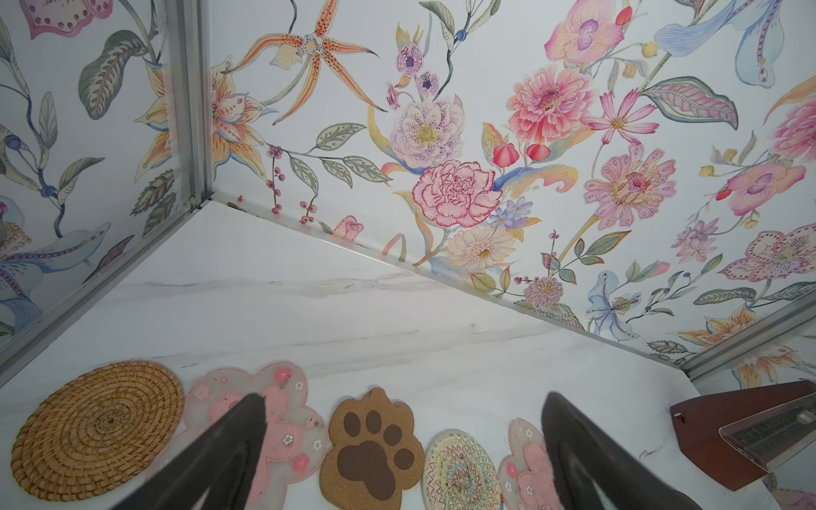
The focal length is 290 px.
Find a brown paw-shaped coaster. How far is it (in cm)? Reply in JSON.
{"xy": [375, 461], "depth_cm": 31.5}
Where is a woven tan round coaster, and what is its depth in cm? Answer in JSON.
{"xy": [97, 431], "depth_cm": 25.3}
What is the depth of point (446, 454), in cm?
34.8
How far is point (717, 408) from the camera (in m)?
0.509
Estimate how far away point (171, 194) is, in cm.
49.1
